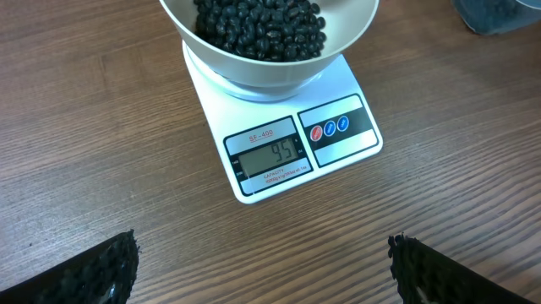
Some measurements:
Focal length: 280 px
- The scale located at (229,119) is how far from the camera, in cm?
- 24.7 centimeters
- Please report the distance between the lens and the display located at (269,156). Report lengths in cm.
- 24.6 centimeters
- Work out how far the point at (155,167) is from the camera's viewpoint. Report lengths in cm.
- 24.9 centimeters
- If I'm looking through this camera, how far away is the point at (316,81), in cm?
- 26.7 centimeters
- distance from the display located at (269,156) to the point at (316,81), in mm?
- 89 millimeters
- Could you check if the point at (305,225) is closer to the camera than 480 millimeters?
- yep
